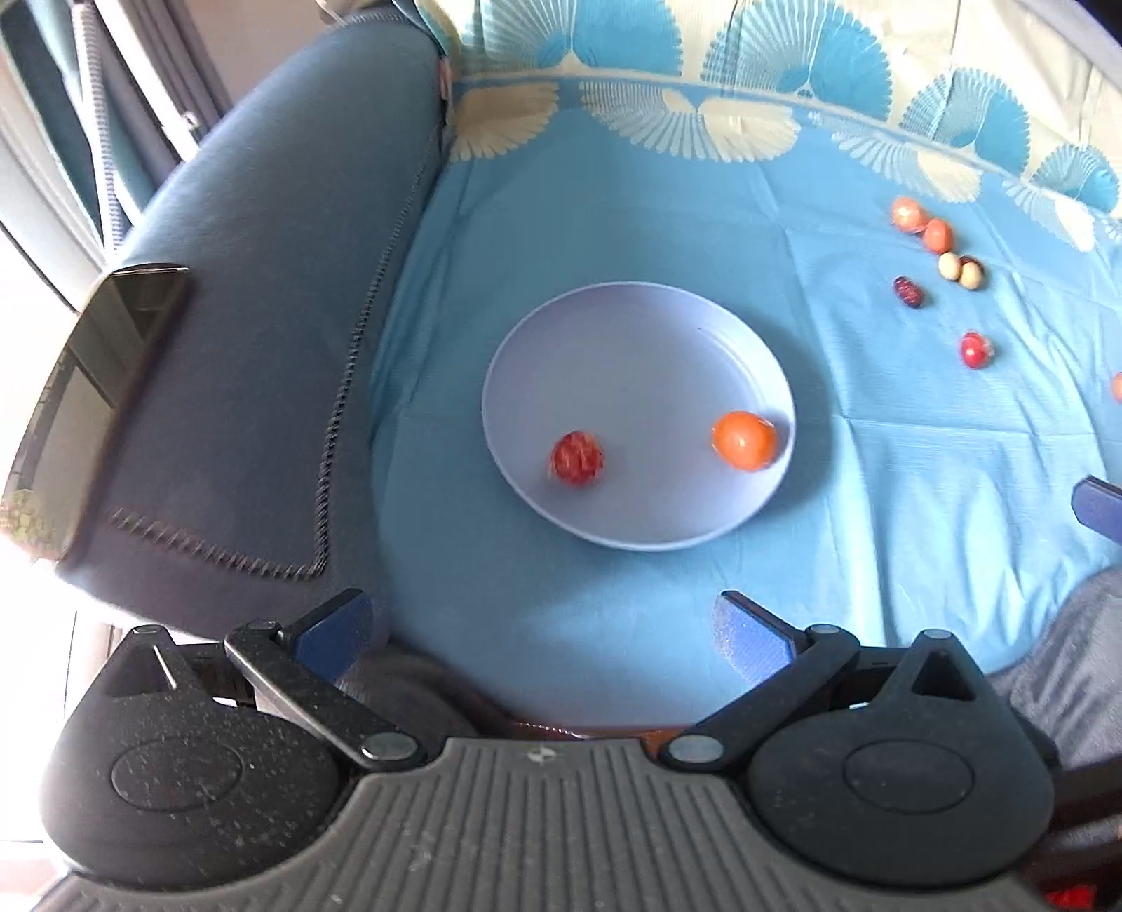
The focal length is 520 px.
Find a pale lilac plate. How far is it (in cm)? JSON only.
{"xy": [631, 336], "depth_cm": 36.1}
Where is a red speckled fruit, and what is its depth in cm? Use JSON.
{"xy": [577, 457], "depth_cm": 30.2}
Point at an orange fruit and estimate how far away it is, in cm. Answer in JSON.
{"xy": [745, 439], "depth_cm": 29.5}
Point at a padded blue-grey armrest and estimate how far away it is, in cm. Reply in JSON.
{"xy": [280, 350], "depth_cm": 26.0}
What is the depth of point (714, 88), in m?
0.502
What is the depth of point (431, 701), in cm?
25.1
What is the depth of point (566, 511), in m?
0.299
